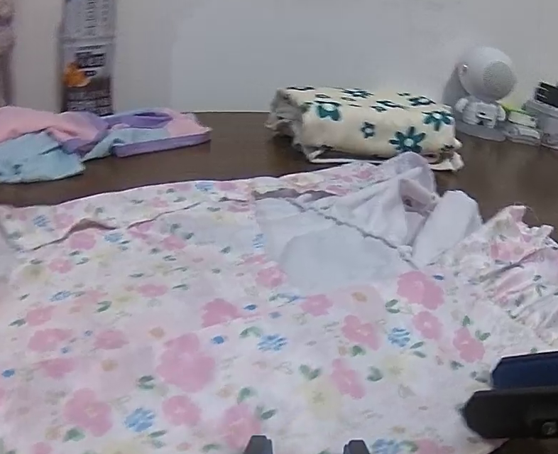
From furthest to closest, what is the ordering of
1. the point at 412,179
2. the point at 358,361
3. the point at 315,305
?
1. the point at 412,179
2. the point at 315,305
3. the point at 358,361

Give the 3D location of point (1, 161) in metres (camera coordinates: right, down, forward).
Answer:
(-0.233, -0.064, 0.403)

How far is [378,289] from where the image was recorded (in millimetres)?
245

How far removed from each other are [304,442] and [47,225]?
218 millimetres

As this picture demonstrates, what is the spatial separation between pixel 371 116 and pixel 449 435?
1.144 feet

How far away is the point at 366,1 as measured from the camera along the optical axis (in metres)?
0.666

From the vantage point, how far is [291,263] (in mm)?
284

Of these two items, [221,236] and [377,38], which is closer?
[221,236]

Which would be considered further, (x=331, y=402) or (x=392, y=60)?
(x=392, y=60)

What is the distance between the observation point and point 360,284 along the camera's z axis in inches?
9.72

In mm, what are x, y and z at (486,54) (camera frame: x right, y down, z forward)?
(283, -253, 678)

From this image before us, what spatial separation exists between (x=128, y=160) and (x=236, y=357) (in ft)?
0.976

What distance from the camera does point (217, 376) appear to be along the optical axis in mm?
196

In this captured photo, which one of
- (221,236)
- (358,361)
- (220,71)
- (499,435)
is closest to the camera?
(499,435)

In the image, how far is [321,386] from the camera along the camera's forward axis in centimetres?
19.1

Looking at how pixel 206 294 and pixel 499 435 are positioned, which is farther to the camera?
pixel 206 294

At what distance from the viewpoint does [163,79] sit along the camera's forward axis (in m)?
0.651

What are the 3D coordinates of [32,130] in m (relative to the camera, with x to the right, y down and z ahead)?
(-0.227, -0.098, 0.450)

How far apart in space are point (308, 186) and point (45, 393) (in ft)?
0.803

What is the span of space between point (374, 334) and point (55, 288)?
6.26 inches

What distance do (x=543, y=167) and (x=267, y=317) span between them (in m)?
0.523

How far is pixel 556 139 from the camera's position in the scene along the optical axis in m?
0.732

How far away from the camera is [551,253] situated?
0.926ft
